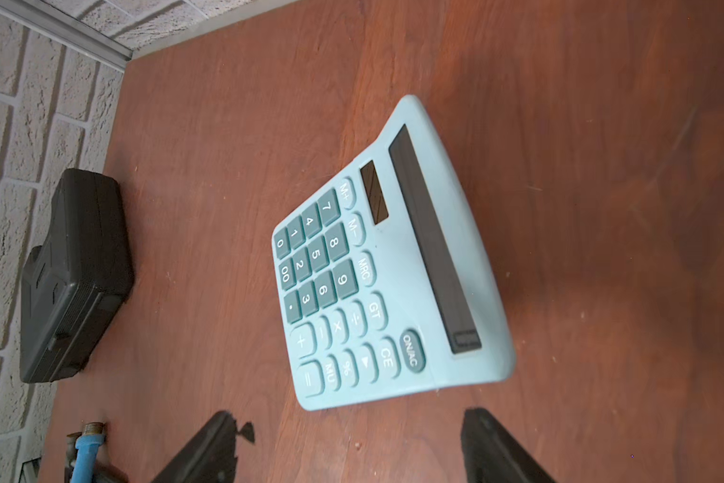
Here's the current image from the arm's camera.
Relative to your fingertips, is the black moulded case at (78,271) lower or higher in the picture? In the picture, the black moulded case at (78,271) appears higher than the fingertips.
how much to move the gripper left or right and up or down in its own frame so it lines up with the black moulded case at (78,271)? In the gripper's frame, pointing the fingers straight at the black moulded case at (78,271) calls for a shift of 315 mm to the left and 98 mm down.
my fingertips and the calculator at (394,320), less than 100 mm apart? Yes.
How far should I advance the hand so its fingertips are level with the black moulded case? Approx. 250 mm.
